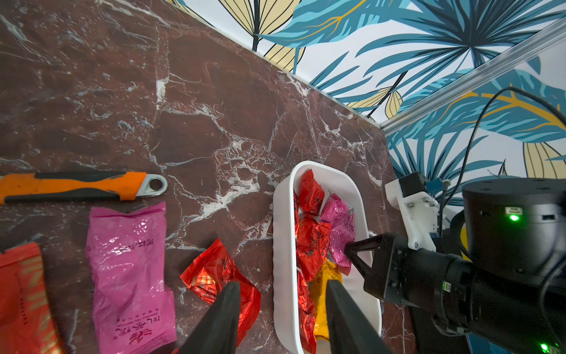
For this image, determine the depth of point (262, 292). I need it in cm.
26.5 cm.

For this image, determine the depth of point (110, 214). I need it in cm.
16.3 cm.

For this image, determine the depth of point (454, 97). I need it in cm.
57.6 cm.

